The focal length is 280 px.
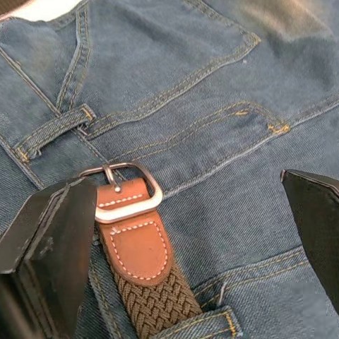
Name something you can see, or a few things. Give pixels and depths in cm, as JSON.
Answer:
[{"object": "buckle", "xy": [121, 192], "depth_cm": 15.0}, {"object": "braided belt", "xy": [152, 296], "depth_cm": 12.3}]

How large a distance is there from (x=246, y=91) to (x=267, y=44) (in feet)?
0.244

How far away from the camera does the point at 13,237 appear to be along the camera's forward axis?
0.198ft

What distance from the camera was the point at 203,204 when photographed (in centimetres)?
16.7

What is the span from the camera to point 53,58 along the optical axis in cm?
21.6

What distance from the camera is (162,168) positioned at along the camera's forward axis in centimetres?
17.6

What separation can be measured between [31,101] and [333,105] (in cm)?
22.9

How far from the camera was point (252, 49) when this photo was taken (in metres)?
0.257

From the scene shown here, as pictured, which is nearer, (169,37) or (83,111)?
(83,111)

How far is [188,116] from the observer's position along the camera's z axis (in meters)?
0.207

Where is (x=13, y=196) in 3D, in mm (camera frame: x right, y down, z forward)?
(-88, 15, 152)

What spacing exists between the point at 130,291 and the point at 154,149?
9.2cm

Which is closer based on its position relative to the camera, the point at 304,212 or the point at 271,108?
the point at 304,212

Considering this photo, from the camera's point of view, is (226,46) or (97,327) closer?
(97,327)

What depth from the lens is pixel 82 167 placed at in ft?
0.542

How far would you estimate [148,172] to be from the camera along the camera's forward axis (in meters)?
0.160

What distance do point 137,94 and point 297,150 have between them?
0.125m

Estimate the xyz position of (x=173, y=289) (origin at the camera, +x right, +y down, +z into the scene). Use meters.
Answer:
(0.002, 0.055, 0.127)
